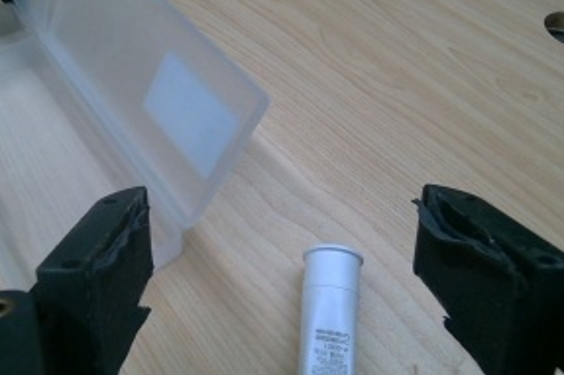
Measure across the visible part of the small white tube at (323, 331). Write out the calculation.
Actual size ~ 2.0 cm
Edges: (300, 330), (353, 334)
Apparent size = sqrt((353 - 300)**2 + (334 - 330)**2) = 53 px
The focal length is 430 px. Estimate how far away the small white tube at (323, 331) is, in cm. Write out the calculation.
Distance from the camera = focal length * actual size / apparent size = 430 * 2.0 / 53 = 16.2 cm
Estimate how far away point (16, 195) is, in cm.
21.8
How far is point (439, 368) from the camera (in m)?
0.180
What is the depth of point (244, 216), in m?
0.217
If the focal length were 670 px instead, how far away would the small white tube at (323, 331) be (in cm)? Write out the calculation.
Distance from the camera = focal length * actual size / apparent size = 670 * 2.0 / 53 = 25.3 cm
